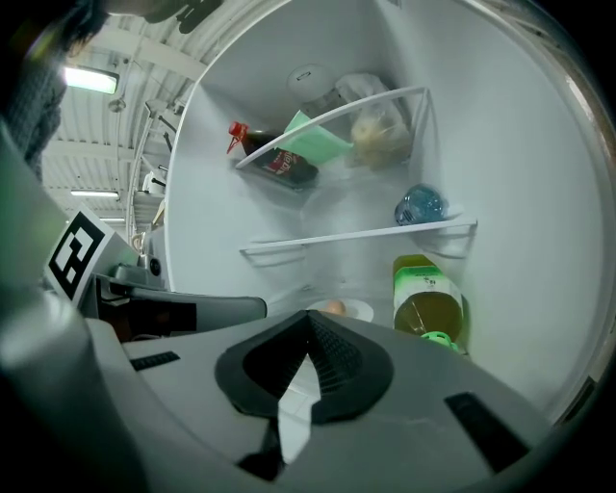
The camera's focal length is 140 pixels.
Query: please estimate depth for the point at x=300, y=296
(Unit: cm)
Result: 47.0 centimeters
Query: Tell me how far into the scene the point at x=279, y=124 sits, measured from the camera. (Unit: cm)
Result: 39.2 centimeters
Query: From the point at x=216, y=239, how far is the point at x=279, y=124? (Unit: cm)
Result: 40.7 centimeters
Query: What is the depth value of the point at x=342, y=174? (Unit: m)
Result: 0.457 meters
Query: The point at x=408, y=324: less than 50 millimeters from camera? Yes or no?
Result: no
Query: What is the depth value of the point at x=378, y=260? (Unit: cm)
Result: 42.5 centimeters
